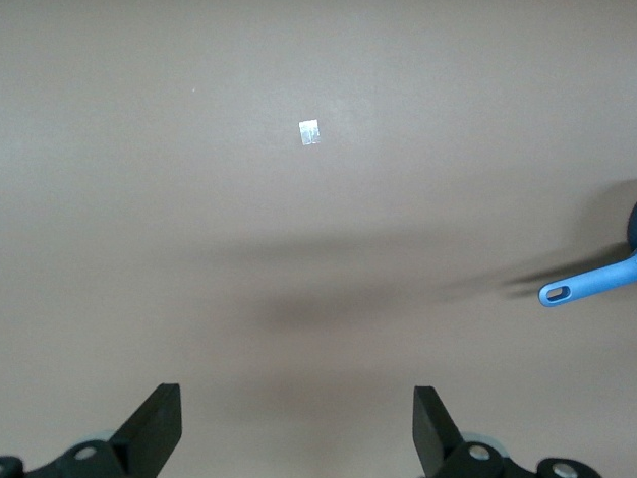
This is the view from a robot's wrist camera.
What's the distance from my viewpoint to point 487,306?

565 millimetres

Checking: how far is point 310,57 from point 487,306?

423 millimetres

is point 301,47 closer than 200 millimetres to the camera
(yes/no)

no

